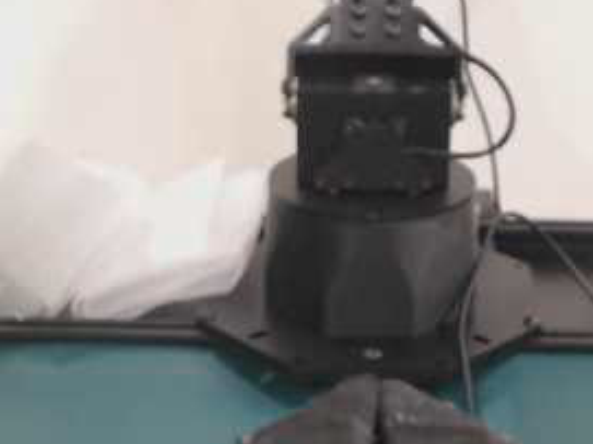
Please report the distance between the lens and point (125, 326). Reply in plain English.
77.5cm.
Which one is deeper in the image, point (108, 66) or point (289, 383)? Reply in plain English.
That's point (108, 66).
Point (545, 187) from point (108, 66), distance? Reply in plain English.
~37.2cm
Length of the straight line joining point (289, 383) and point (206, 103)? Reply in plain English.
roughly 46.3cm
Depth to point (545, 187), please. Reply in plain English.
The camera is 116.2cm from point (545, 187).
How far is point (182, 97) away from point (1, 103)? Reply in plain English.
15.0cm
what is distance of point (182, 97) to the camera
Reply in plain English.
Point (182, 97) sits about 114.2cm away.
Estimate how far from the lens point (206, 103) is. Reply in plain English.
It's about 114.2cm away.
